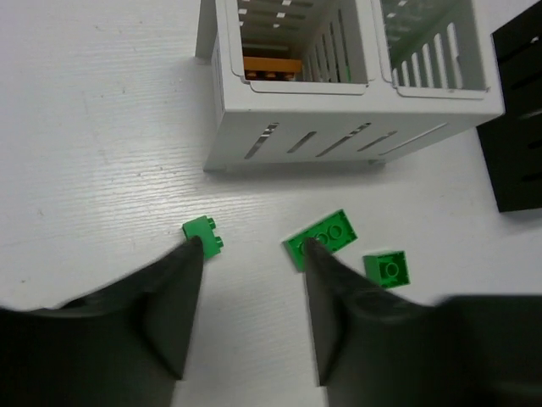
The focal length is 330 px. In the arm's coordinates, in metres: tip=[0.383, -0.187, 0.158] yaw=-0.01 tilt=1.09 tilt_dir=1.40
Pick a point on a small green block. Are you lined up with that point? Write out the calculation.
Small green block: at (334, 231)
Spot straight below the gripper: (215, 253)
Error right in the image ≈ 0.113 m
Error up in the image ≈ 0.023 m
Image right, in the arm's axes = (cos(yaw), sin(yaw)) = (cos(-0.01), sin(-0.01)) = (1.000, -0.010)
Image up, in the arm's axes = (-sin(yaw), cos(yaw)) = (0.010, 1.000)
Move = error right × image right + error up × image up = 0.113 × (1.000, -0.010) + 0.023 × (0.010, 1.000) = (0.113, 0.022) m
Goal = tip + move = (0.383, -0.187) + (0.113, 0.022) = (0.496, -0.165) m
Distance to move = √(0.113² + 0.022²) = 0.115 m
Lined up (within 0.02 m)? 0.115 ≥ 0.02, so no
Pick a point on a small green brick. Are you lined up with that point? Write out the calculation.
Small green brick: at (201, 226)
Spot straight below the gripper: (215, 253)
Error right in the image ≈ -0.011 m
Error up in the image ≈ 0.020 m
Image right, in the arm's axes = (cos(yaw), sin(yaw)) = (cos(-0.01), sin(-0.01)) = (1.000, -0.010)
Image up, in the arm's axes = (-sin(yaw), cos(yaw)) = (0.010, 1.000)
Move = error right × image right + error up × image up = -0.011 × (1.000, -0.010) + 0.020 × (0.010, 1.000) = (-0.011, 0.020) m
Goal = tip + move = (0.383, -0.187) + (-0.011, 0.020) = (0.372, -0.167) m
Distance to move = √((-0.011)² + 0.020²) = 0.023 m
Lined up (within 0.02 m)? 0.023 ≥ 0.02, so no
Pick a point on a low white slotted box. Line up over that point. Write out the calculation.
Low white slotted box: at (400, 75)
Spot straight below the gripper: (215, 253)
Error right in the image ≈ 0.157 m
Error up in the image ≈ 0.160 m
Image right, in the arm's axes = (cos(yaw), sin(yaw)) = (cos(-0.01), sin(-0.01)) = (1.000, -0.010)
Image up, in the arm's axes = (-sin(yaw), cos(yaw)) = (0.010, 1.000)
Move = error right × image right + error up × image up = 0.157 × (1.000, -0.010) + 0.160 × (0.010, 1.000) = (0.159, 0.158) m
Goal = tip + move = (0.383, -0.187) + (0.159, 0.158) = (0.542, -0.029) m
Distance to move = √(0.159² + 0.158²) = 0.224 m
Already lined up (within 0.02 m)? 0.224 ≥ 0.02, so no
